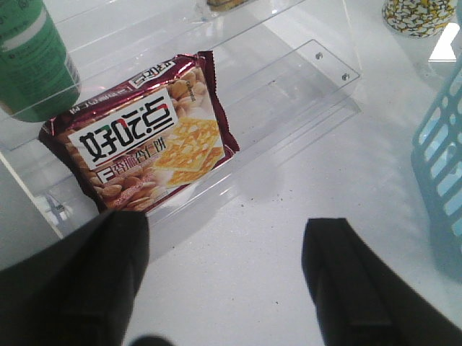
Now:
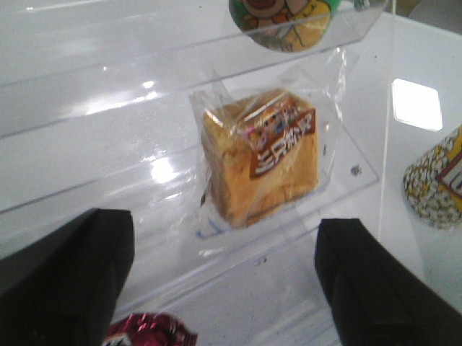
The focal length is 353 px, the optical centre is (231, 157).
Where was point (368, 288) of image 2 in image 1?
on the gripper
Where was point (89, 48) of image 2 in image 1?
out of view
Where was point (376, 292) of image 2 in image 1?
on the gripper
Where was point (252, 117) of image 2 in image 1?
out of view
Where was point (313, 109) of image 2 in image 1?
out of view
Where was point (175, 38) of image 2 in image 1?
out of view
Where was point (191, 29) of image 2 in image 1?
out of view
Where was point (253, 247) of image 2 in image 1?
[261, 77]
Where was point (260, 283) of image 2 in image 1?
[271, 97]
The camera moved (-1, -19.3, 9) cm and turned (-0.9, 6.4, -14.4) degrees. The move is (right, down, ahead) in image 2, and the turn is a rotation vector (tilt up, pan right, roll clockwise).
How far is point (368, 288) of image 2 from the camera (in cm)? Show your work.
In image 1: it moves with the camera, so can't triangulate
Depth by eye ~ 7.8 cm
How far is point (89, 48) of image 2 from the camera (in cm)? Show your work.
In image 1: out of view, so can't triangulate
Depth by eye ~ 43.3 cm
